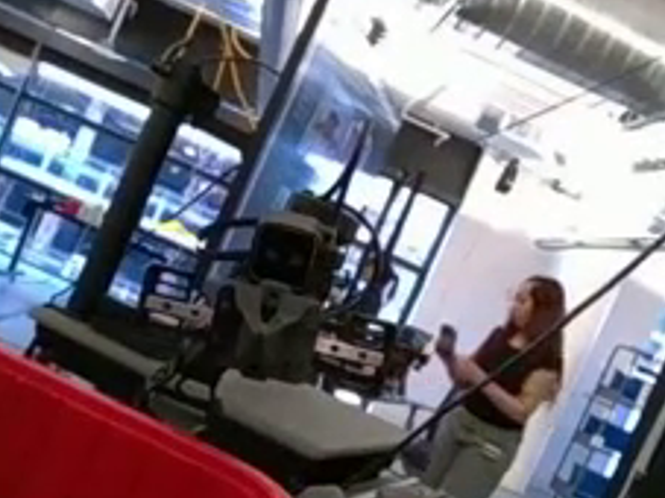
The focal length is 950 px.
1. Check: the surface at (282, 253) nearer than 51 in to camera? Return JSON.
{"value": true}
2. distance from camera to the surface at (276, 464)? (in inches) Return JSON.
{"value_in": 45.8}
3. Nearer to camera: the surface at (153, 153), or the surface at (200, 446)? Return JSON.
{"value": "surface at (200, 446)"}
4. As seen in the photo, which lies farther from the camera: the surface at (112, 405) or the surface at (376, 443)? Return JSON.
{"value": "surface at (376, 443)"}
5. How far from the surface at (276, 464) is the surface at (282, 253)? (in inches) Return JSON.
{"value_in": 20.1}
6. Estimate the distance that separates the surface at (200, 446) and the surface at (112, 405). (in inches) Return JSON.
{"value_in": 2.4}
